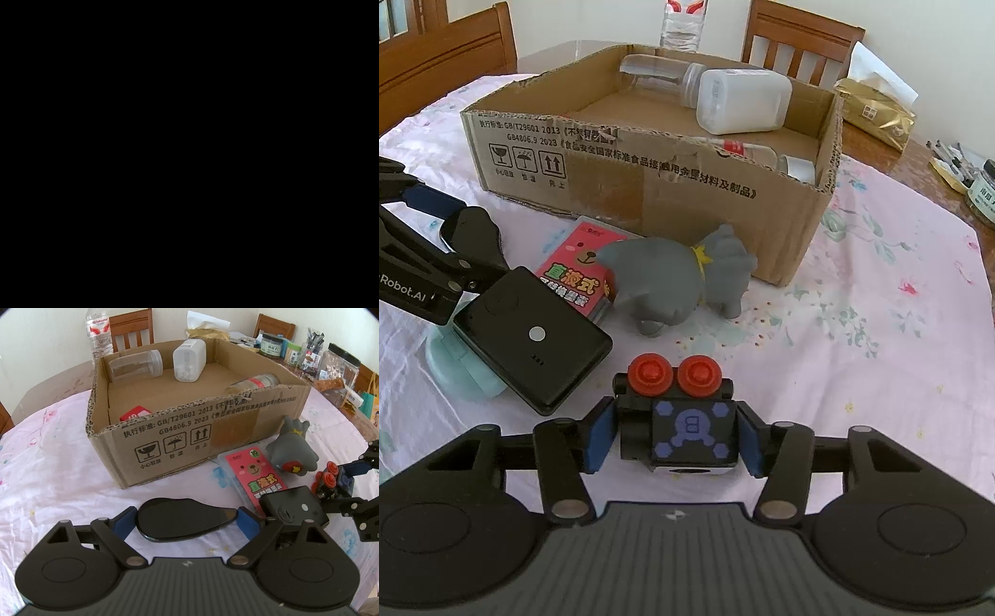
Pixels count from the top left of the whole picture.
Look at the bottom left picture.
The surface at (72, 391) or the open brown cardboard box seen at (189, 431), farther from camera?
the surface at (72, 391)
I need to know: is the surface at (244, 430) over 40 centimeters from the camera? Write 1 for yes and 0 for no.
0
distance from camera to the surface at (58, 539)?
roughly 7.0 centimeters
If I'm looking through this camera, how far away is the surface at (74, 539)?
roughly 6.7 centimeters
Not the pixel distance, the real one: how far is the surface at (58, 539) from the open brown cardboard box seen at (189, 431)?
roughly 12.3 centimeters
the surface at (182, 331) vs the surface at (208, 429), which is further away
the surface at (182, 331)
